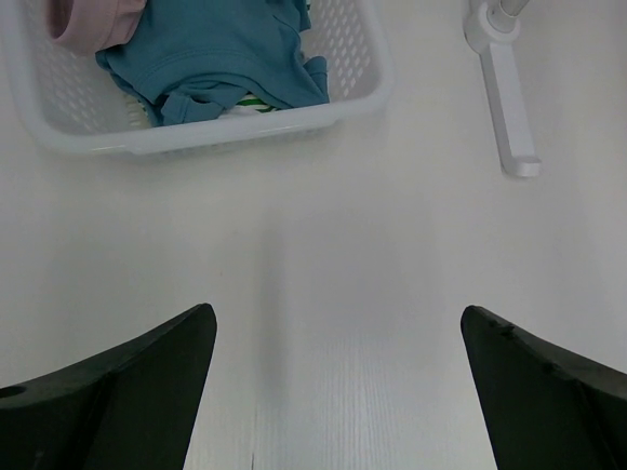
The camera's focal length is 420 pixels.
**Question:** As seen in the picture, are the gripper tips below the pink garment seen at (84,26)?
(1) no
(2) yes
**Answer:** (2) yes

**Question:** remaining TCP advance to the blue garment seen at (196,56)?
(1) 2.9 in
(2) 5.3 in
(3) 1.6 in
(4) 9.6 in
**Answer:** (4) 9.6 in

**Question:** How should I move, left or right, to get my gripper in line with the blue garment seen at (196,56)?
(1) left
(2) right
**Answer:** (1) left

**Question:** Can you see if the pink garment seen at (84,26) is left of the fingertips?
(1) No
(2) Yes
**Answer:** (2) Yes

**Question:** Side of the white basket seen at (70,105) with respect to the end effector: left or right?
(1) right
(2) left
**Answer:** (2) left

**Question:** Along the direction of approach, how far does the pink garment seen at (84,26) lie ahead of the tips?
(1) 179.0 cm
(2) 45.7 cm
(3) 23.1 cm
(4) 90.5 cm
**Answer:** (3) 23.1 cm

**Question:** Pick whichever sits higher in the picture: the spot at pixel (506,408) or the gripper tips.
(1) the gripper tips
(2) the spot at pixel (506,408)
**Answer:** (1) the gripper tips

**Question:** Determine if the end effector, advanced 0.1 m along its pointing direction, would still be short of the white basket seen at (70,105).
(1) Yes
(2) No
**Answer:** (1) Yes

